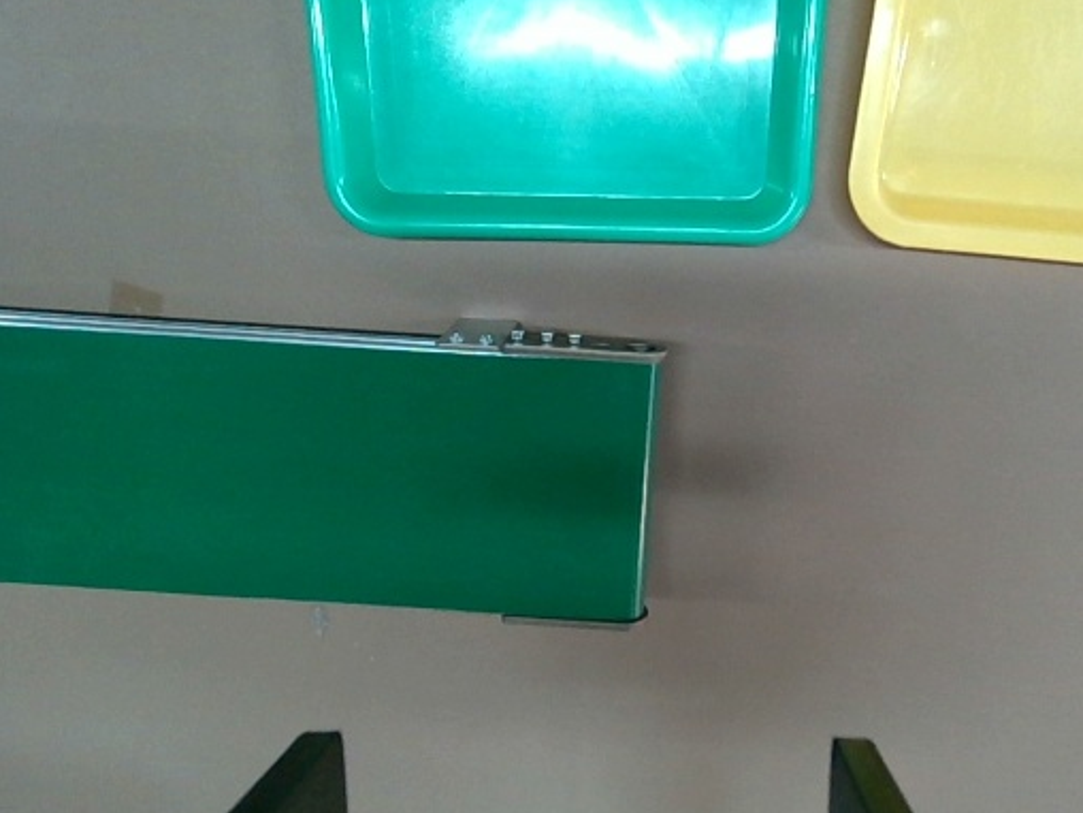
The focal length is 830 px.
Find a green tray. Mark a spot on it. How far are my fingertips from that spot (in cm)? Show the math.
Where the fingertips would meet: pixel (594, 758), depth: about 16.4 cm
Green tray: pixel (519, 90), depth: about 43.0 cm
Ahead = object depth - fingertip depth = 43.0 - 16.4 = 26.6 cm
Right of the fingertips: about -5.7 cm
Down from the fingertips: about -25.2 cm
Total distance = sqrt(ahead^2 + right^2 + down^2) = sqrt(26.6^2 + (-5.7)^2 + (-25.2)^2) = 37.1 cm
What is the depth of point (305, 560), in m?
0.45
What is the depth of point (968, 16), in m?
0.41
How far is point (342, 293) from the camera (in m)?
0.47
